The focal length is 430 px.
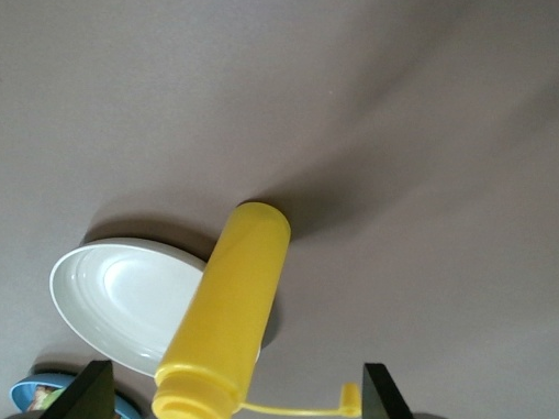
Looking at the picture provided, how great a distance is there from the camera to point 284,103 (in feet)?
0.829

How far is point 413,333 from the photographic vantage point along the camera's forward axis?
1.176 ft

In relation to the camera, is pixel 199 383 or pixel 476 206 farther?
pixel 476 206

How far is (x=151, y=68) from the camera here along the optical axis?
25.5 centimetres

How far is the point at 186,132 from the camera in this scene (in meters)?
0.278

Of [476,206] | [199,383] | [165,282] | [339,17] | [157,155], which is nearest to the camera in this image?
[199,383]

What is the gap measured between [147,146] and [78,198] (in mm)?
89

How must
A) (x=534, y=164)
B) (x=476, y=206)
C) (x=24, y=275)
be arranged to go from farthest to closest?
(x=24, y=275) → (x=476, y=206) → (x=534, y=164)

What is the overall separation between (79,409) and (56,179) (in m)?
0.250

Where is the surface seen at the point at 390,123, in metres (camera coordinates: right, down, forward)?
(0.064, -0.049, 0.247)

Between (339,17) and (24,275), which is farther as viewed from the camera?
(24,275)

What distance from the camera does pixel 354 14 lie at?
216mm

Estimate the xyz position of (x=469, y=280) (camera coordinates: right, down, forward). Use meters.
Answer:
(0.139, 0.052, 0.311)

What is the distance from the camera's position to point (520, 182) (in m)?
0.255

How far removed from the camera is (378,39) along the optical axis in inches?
8.69

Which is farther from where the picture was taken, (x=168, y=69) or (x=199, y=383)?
(x=168, y=69)

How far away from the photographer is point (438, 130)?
0.244m

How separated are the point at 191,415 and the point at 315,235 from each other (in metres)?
0.157

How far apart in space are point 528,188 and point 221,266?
0.624ft

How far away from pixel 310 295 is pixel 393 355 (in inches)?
4.05

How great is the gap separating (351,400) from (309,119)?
155mm

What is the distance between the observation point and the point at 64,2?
240mm

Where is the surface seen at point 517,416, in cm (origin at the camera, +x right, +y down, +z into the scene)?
(22.8, 19.8, 40.5)
